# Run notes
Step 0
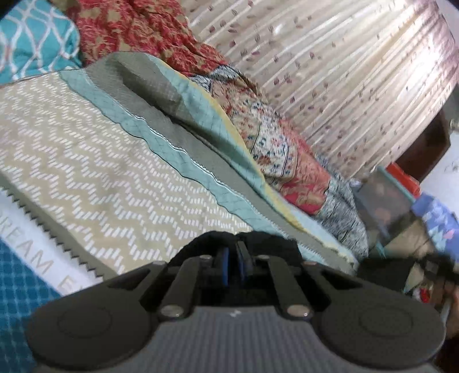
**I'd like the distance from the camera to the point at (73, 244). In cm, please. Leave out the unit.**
15.4

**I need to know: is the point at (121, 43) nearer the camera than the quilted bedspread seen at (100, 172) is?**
no

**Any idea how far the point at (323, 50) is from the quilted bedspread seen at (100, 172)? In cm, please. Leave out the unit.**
132.5

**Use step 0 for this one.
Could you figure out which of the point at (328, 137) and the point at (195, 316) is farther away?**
point at (328, 137)

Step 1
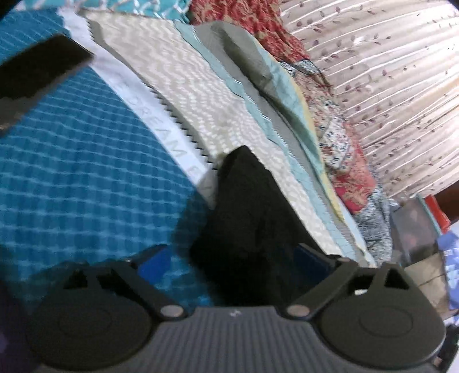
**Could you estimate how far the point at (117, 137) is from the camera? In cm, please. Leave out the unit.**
15.9

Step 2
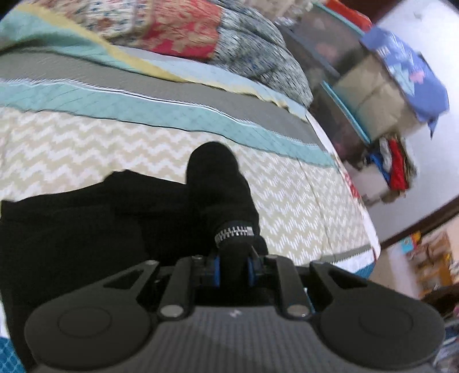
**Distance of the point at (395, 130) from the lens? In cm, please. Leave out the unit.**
64.7

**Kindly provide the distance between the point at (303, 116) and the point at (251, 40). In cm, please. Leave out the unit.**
34.5

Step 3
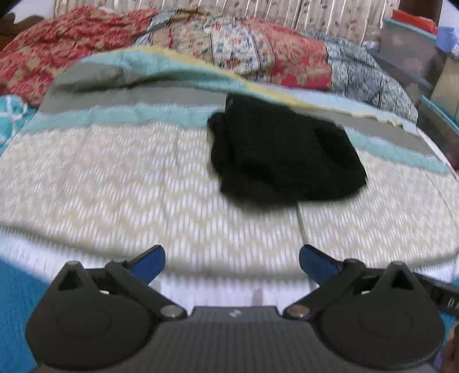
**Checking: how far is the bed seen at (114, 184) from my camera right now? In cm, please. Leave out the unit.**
25.4

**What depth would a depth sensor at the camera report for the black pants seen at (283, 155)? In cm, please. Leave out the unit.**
26.8

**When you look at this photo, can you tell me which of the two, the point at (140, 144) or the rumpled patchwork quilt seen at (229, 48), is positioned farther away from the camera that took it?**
rumpled patchwork quilt seen at (229, 48)

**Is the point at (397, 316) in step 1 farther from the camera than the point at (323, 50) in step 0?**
no

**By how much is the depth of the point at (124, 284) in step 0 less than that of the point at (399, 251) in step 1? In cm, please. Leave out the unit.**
96.6

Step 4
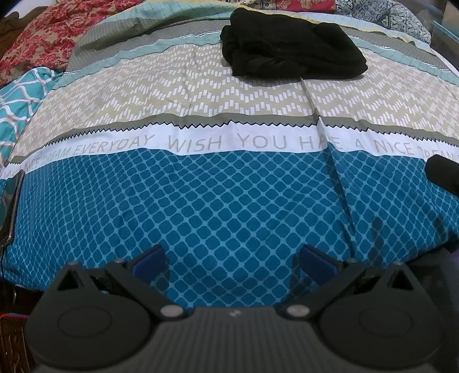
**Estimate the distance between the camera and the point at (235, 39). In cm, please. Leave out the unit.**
26.1

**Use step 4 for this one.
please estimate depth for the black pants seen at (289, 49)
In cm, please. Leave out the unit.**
25.3

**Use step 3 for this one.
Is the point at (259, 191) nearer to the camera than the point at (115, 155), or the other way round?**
point at (259, 191)

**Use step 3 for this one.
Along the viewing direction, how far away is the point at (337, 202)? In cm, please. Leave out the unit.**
29.5

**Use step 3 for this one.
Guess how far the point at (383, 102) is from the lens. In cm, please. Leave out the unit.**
63.0

